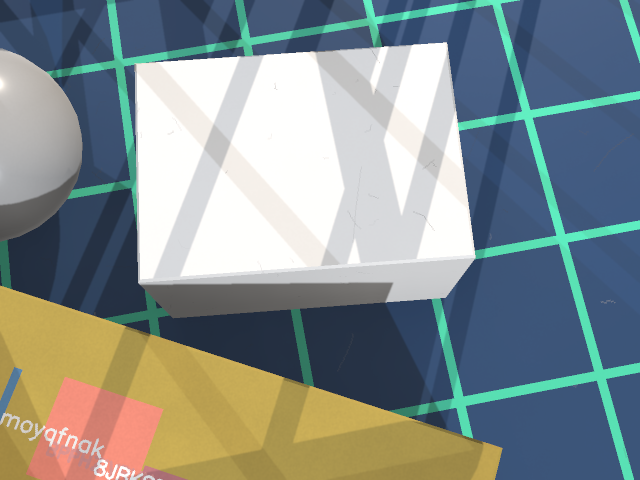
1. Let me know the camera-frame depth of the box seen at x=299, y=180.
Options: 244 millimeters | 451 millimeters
244 millimeters
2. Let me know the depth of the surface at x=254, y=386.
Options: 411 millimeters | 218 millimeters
218 millimeters
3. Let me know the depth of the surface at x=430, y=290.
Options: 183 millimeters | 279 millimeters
279 millimeters
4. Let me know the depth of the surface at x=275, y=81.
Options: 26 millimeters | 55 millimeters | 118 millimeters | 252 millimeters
252 millimeters
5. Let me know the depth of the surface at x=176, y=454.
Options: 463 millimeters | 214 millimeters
214 millimeters
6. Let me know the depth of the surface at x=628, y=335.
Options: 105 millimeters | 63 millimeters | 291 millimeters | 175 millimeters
291 millimeters
